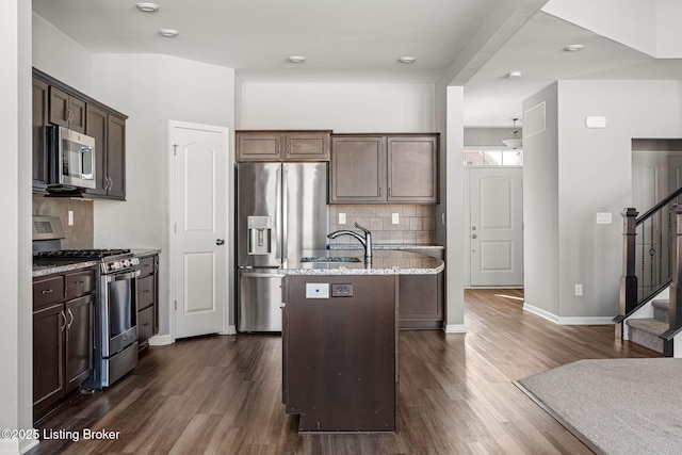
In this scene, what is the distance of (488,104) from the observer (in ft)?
23.9

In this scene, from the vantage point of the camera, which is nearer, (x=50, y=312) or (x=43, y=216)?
(x=50, y=312)

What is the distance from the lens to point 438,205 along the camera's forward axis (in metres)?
6.11

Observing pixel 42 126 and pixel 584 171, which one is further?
pixel 584 171

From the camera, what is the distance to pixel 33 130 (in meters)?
3.40

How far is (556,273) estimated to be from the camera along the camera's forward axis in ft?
19.5

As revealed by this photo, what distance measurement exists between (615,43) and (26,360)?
5.01m

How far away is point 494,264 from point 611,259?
10.7 feet

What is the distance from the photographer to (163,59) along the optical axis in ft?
17.0

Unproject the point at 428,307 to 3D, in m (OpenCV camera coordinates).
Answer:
(0.96, 0.88, 5.76)

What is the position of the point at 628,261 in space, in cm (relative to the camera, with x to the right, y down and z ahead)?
(286, 34, 524)

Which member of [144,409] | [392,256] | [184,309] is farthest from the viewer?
[184,309]

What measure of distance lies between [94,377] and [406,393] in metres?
2.13

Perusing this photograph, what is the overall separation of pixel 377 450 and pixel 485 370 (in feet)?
5.70

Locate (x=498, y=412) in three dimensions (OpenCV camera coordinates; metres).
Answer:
(0.94, 1.11, 3.14)

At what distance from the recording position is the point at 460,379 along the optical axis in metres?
3.84

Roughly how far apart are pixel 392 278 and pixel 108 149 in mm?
3039

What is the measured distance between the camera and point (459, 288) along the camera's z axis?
563 centimetres

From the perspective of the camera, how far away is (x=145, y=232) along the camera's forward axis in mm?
5086

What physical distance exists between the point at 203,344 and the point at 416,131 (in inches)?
135

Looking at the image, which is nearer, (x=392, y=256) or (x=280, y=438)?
(x=280, y=438)

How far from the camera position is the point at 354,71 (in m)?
5.78

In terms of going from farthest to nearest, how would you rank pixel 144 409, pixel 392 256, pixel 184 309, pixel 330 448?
pixel 184 309 > pixel 392 256 > pixel 144 409 > pixel 330 448
